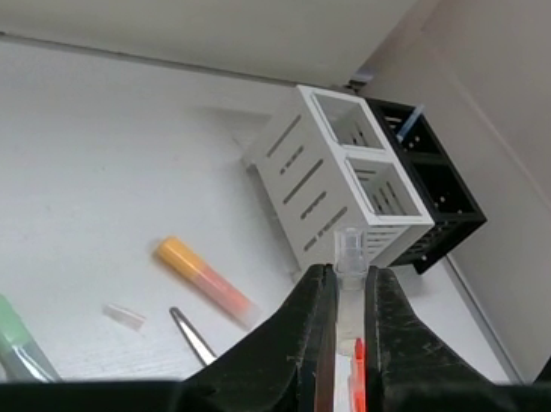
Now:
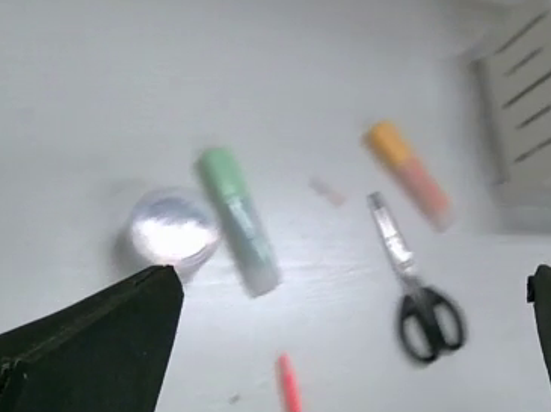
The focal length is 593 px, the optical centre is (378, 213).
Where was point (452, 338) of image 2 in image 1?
out of view
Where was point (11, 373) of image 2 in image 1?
on the gripper
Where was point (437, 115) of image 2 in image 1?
[222, 222]
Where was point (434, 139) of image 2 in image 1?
[223, 244]
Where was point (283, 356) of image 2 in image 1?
out of view
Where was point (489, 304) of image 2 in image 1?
hidden
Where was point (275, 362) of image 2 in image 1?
out of view
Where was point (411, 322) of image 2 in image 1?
out of view
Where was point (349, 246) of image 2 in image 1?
[157, 366]
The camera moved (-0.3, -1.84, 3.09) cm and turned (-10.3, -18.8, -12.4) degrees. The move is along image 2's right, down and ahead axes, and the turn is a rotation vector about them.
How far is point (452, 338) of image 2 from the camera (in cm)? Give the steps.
In image 1: out of view, so can't triangulate
Depth ≈ 52.6 cm
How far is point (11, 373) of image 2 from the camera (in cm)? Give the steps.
In image 1: it moves with the camera, so can't triangulate
Depth ≈ 8.2 cm
